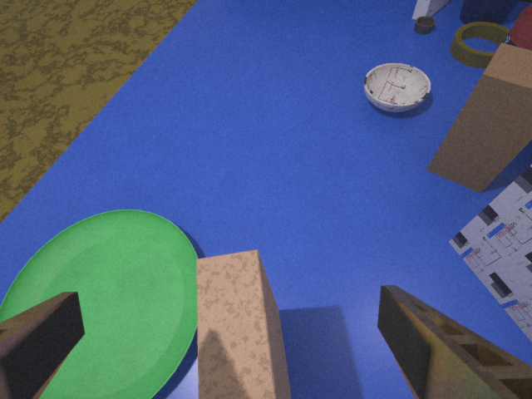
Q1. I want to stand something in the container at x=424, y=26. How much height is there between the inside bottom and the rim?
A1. 1.2 cm

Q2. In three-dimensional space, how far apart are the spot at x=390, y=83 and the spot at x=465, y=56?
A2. 14.0 cm

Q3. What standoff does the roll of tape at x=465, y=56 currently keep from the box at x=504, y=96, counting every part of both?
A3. 18.9 cm

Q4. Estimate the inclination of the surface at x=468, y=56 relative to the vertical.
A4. 0°

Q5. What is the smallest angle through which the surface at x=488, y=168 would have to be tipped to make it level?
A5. 90°

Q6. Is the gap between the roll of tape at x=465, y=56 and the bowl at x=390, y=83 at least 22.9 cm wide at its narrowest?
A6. no

